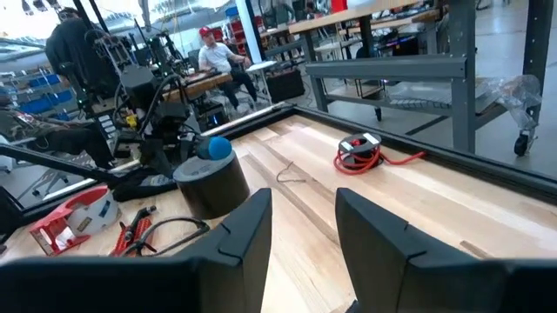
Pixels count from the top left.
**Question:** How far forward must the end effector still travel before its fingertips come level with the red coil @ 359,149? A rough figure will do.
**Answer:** About 31 centimetres, forward only.

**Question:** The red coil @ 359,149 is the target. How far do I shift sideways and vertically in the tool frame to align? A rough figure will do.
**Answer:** Go 11 centimetres to the right and 9 centimetres down.

